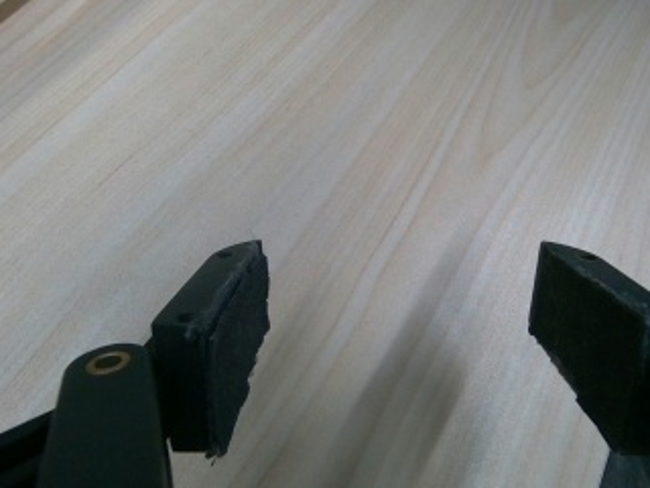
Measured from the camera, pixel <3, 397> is 4.6 in away.
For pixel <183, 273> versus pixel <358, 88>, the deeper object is pixel <358, 88>.
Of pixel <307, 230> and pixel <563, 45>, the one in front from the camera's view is pixel <307, 230>.
